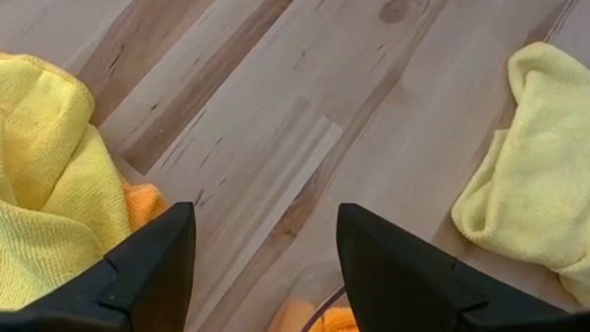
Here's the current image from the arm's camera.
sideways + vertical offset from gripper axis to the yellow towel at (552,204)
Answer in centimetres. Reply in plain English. Move 20.2 cm right and 7.8 cm down.
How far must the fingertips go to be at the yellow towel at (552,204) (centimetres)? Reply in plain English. About 27.2 cm from the yellow towel at (552,204).
